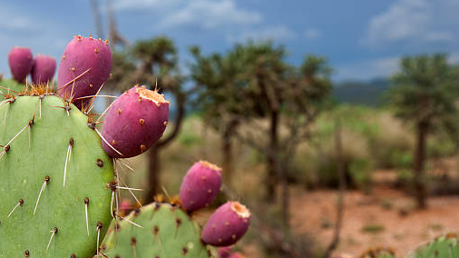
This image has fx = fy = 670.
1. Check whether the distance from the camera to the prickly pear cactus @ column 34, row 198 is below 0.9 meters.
Yes
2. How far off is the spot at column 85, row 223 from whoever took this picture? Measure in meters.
~0.526 meters
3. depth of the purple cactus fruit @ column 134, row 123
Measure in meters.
~0.513 meters
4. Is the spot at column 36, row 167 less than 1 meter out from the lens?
Yes
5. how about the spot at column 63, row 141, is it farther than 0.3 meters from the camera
Yes
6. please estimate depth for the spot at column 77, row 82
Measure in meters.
~0.535 meters
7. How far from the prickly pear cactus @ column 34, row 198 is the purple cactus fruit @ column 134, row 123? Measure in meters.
~0.101 meters
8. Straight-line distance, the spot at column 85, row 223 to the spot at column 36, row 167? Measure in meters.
~0.059 meters
